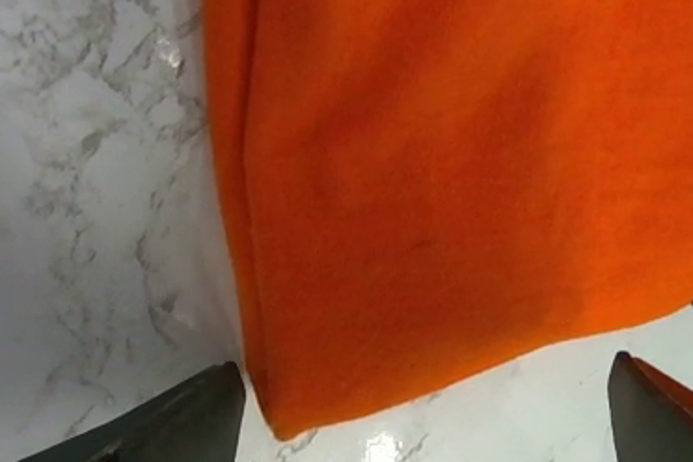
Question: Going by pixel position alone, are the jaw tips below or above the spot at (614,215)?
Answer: below

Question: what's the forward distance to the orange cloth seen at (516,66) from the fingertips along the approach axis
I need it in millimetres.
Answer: 45 millimetres

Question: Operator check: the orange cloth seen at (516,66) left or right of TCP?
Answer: right

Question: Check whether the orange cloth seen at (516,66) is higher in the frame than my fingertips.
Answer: yes

